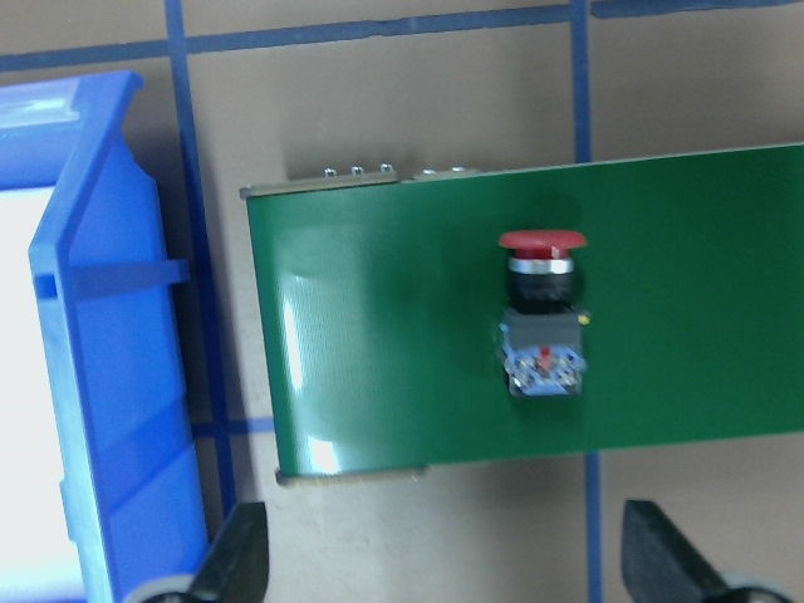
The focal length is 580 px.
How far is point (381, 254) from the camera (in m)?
0.296
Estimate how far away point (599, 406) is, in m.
0.306
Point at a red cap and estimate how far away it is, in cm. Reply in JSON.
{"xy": [529, 244], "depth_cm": 28.6}
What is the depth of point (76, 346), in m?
0.236
